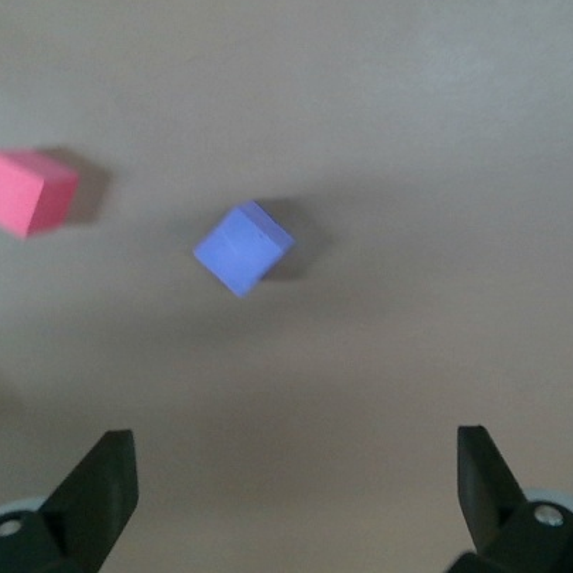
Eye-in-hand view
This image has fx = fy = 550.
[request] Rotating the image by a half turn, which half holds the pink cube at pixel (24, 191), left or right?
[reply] right
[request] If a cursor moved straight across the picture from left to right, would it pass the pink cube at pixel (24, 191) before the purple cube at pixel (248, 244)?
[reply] yes
